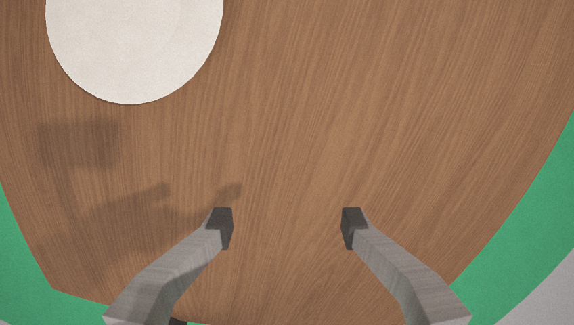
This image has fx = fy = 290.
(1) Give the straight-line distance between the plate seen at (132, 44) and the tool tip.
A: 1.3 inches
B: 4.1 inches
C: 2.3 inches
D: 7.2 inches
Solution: D
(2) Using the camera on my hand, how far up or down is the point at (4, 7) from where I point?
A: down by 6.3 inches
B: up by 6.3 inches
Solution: B
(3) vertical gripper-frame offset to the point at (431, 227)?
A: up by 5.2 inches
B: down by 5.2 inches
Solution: B
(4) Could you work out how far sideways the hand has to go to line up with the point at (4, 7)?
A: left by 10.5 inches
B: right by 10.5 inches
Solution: A
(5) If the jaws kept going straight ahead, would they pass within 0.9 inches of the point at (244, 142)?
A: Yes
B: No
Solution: B
